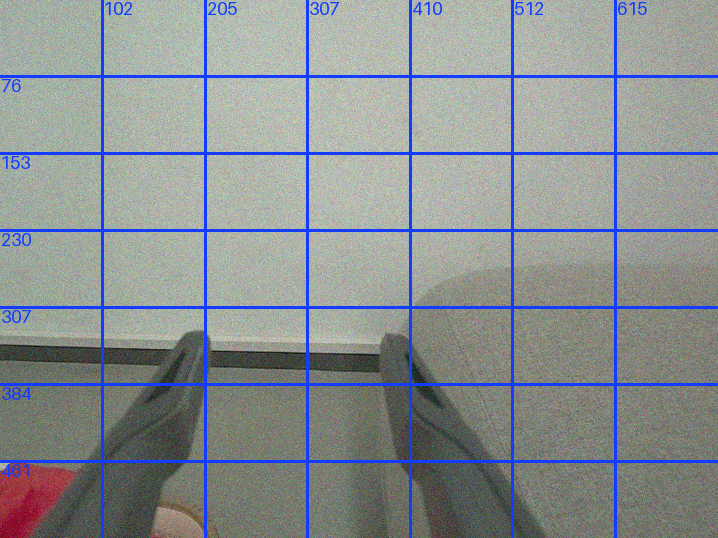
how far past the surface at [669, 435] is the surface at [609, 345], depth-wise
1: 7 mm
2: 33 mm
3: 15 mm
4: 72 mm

4

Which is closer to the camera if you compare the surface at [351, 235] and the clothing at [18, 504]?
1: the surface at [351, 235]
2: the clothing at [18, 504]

2

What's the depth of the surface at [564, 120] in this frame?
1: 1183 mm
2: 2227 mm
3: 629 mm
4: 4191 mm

3

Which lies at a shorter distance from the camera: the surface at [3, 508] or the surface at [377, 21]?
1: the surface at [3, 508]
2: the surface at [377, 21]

1

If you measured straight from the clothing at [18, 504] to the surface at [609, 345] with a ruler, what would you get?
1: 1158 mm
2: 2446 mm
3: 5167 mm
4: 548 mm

4

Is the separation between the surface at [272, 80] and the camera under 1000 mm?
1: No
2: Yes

2

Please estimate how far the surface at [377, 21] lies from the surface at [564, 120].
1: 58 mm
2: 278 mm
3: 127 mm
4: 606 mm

2

